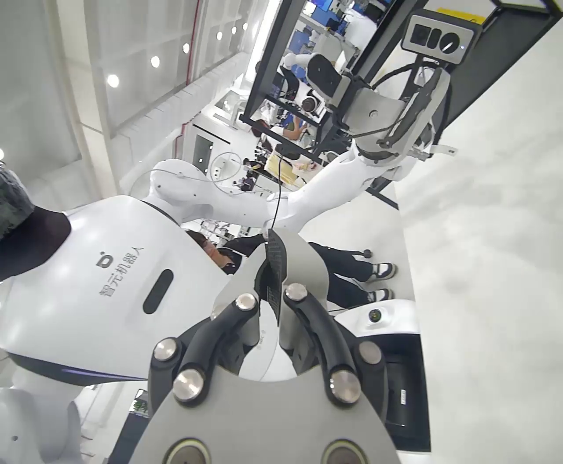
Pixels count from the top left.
- i need the depth for the surface at 71,204
(A) 80 cm
(B) 118 cm
(C) 173 cm
(D) 254 cm
- D
- Depth to the surface at 247,67, please.
(A) 470 cm
(B) 964 cm
(C) 112 cm
(D) 229 cm
- A
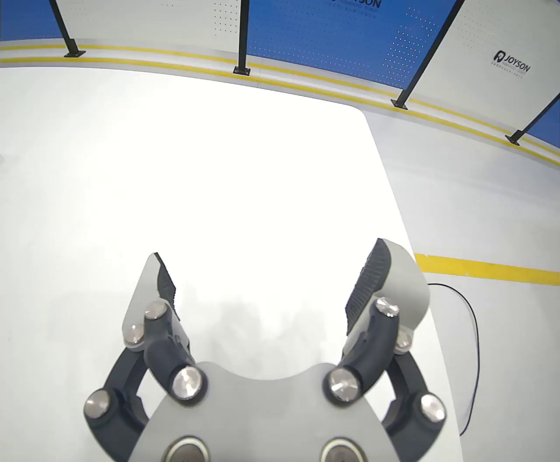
- i need the depth for the surface at 183,221
(A) 60 cm
(B) 23 cm
(C) 97 cm
(D) 37 cm
- B
- Depth to the surface at 169,358, please.
(A) 7 cm
(B) 3 cm
(C) 2 cm
- A
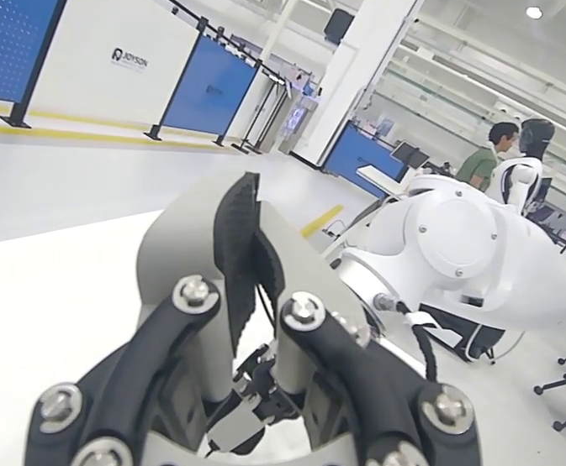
- i need the depth for the surface at 521,349
(A) 325 cm
(B) 693 cm
- A
- Depth to the surface at 300,116, please.
(A) 496 cm
(B) 1589 cm
(C) 888 cm
- A
